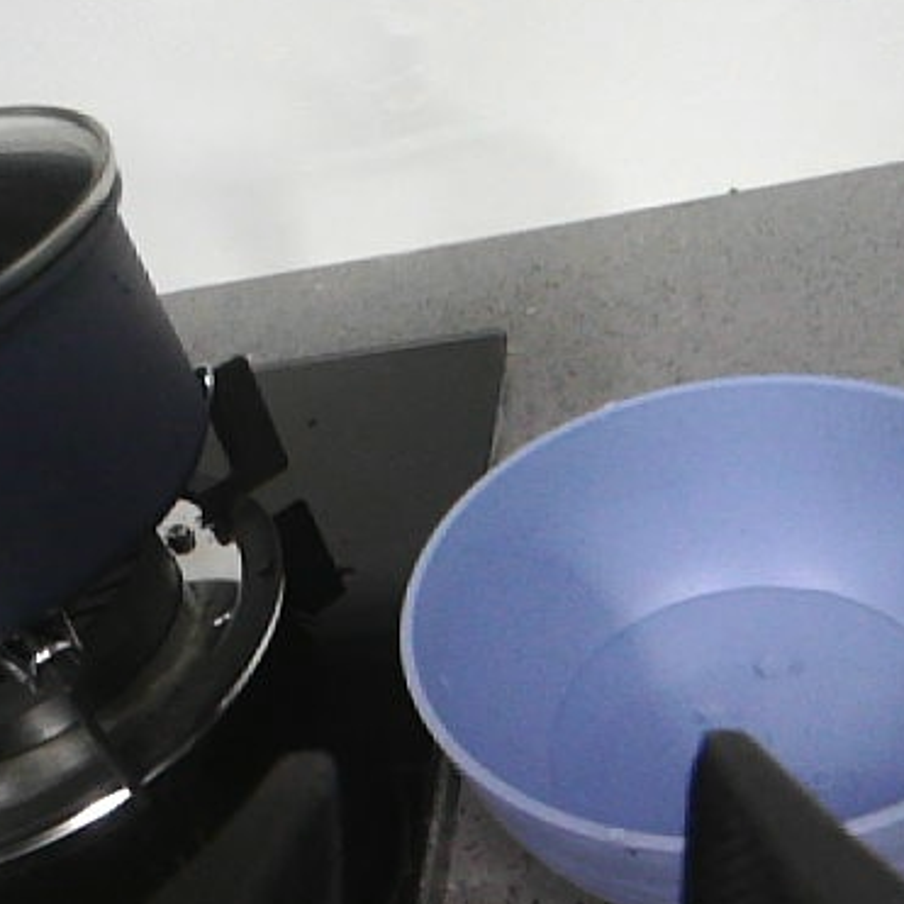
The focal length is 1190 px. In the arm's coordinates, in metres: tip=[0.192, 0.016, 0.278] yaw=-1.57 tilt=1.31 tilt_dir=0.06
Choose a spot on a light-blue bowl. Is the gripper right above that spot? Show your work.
Light-blue bowl: pixel (829, 566)
Where the gripper would land: below the image
Offset right in the image ≈ 0.059 m
Offset up in the image ≈ 0.174 m
Image right, in the arm's axes = (cos(yaw), sin(yaw)) = (cos(-1.57), sin(-1.57)) = (0.001, -1.000)
Image up, in the arm's axes = (-sin(yaw), cos(yaw)) = (1.000, 0.001)
Move = offset right * image right + offset up * image up = 0.059 * (0.001, -1.000) + 0.174 * (1.000, 0.001) = (0.174, -0.059) m
Goal = tip + move = (0.192, 0.016) + (0.174, -0.059) = (0.366, -0.043) m
Distance to move = sqrt(0.174^2 + (-0.059)^2) = 0.184 m
Lined up (within 0.02 m)? 0.184 >= 0.02, so no
